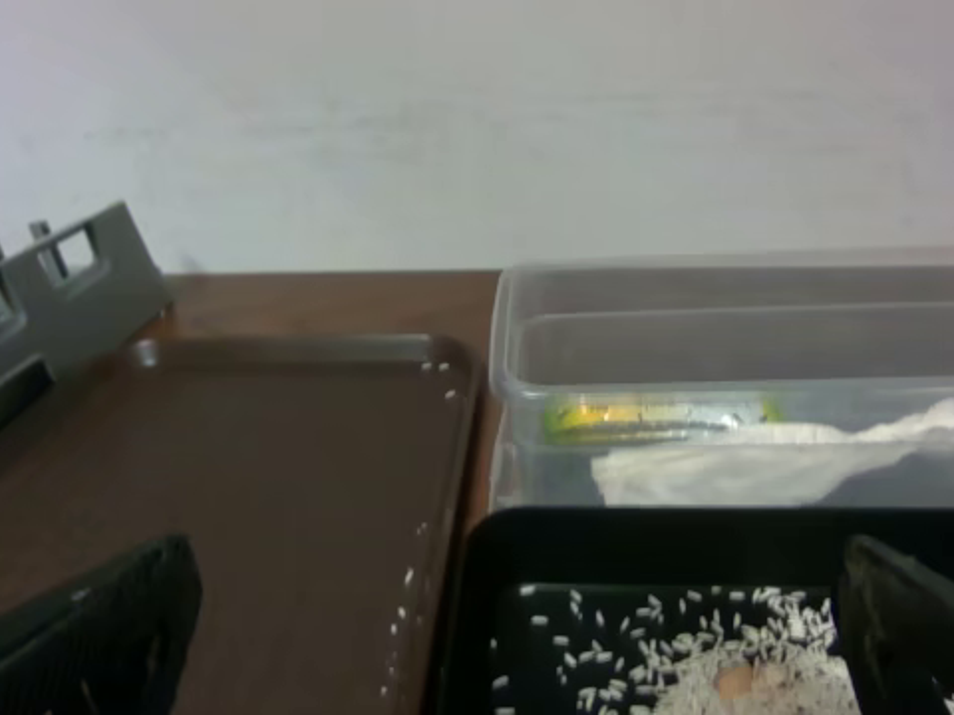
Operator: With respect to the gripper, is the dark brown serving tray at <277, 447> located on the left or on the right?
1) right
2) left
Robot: 2
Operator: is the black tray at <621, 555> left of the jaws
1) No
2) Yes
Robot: 1
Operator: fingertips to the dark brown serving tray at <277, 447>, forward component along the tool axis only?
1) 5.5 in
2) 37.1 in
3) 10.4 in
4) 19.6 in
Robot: 3
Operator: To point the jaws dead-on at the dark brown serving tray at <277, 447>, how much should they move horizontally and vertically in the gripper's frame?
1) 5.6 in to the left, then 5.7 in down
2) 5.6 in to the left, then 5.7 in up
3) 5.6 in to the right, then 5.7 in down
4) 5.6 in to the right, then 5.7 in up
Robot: 1
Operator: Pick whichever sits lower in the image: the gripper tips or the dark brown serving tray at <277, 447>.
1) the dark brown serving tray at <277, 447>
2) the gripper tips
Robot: 2
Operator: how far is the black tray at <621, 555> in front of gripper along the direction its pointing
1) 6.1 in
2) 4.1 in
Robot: 1
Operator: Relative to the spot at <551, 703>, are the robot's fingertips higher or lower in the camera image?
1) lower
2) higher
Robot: 2
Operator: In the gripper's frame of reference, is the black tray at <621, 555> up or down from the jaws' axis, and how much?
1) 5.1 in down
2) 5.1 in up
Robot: 1
